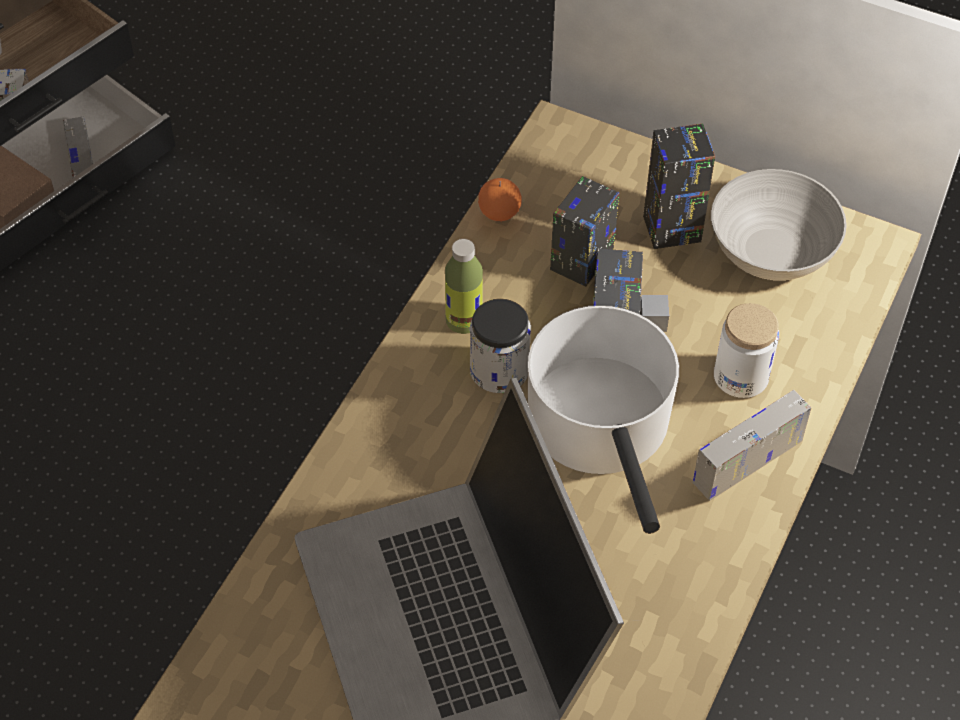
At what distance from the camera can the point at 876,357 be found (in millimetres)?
2944

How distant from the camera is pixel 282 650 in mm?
2179

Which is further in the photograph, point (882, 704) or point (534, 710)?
point (882, 704)

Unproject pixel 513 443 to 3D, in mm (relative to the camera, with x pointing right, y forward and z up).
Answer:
(42, 2162, -104)

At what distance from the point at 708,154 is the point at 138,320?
56.36 inches

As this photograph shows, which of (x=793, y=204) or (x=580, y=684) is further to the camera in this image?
(x=793, y=204)

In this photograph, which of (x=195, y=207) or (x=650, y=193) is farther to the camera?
(x=195, y=207)

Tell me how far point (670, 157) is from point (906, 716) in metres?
1.12

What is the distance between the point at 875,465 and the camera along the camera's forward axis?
323.7cm

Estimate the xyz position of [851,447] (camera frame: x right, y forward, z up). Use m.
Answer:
(0.677, 3.164, -0.160)

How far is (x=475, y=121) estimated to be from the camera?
3755 millimetres

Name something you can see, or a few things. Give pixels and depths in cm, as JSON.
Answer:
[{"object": "laptop", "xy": [466, 591], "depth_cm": 221.4}, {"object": "jar", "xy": [746, 350], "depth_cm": 232.1}]

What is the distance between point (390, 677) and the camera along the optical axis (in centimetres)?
214.4

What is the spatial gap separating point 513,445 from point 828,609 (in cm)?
111.5

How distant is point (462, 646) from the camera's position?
2.17m

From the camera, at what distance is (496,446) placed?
2209mm

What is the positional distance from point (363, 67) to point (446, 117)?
0.24 metres

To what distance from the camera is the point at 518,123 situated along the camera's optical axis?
3.75m
